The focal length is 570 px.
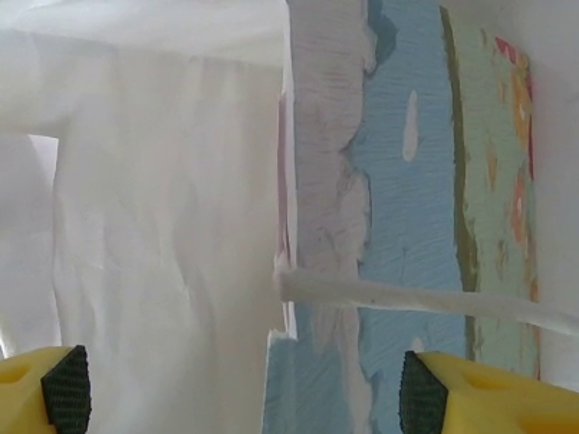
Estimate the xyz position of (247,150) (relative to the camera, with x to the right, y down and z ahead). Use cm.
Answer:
(-2.2, -3.4, 28.6)

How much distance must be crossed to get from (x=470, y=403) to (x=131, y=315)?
0.19 meters

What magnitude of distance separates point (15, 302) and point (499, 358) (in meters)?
0.19

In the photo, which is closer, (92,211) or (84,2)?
(84,2)

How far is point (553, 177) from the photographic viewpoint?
31.3 centimetres

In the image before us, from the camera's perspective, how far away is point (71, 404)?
8.6cm

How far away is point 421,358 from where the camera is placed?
90 mm

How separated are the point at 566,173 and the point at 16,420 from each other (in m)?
0.30

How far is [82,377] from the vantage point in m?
0.09

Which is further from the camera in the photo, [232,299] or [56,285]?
[232,299]

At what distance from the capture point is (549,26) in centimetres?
30.4

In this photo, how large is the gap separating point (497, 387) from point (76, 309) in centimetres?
17.4

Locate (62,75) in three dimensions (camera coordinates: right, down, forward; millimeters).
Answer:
(-79, -49, 187)

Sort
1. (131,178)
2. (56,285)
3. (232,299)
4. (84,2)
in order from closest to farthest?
(84,2), (56,285), (131,178), (232,299)

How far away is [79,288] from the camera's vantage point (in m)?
0.22

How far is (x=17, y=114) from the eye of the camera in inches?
7.01

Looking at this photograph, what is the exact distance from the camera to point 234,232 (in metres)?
0.29
